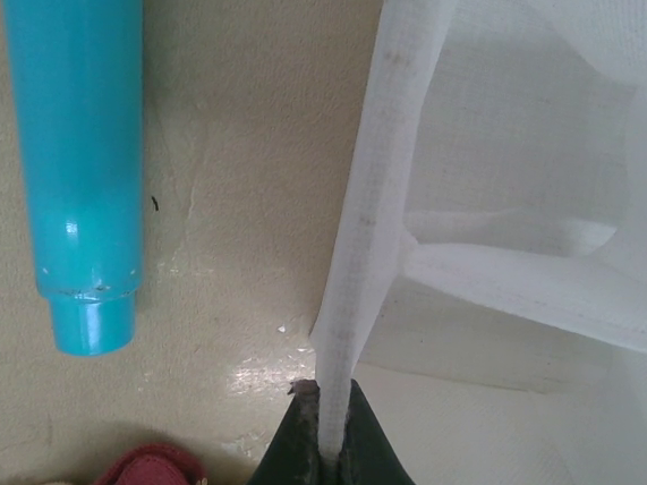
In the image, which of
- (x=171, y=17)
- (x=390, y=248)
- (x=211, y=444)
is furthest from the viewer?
(x=211, y=444)

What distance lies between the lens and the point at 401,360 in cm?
17.8

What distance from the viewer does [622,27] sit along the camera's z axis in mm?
147

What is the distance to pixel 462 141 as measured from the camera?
6.22 inches

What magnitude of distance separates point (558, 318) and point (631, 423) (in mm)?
55

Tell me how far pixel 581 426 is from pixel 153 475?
176mm

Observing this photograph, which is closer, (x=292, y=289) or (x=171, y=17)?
(x=171, y=17)

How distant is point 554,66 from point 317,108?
0.085 m

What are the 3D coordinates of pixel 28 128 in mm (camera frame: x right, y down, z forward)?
(-79, -31, 118)

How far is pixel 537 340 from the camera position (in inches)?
7.09

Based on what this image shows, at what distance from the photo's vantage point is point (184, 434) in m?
0.182

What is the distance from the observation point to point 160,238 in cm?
15.8

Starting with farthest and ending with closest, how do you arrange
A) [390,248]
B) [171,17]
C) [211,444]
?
[211,444] → [390,248] → [171,17]

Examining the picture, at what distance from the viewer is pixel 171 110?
14.7 centimetres

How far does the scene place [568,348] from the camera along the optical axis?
0.596 feet

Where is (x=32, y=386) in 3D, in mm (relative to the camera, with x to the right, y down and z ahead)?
(-114, 57, 170)

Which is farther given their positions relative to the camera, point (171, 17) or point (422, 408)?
point (422, 408)

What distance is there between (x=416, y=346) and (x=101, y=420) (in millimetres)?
131

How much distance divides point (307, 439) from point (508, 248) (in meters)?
0.129

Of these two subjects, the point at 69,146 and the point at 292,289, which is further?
the point at 292,289

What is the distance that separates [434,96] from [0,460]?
0.222 meters

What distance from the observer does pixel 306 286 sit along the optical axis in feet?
0.554

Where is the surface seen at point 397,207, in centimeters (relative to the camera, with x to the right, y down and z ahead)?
(2.7, -1.2, 16.1)
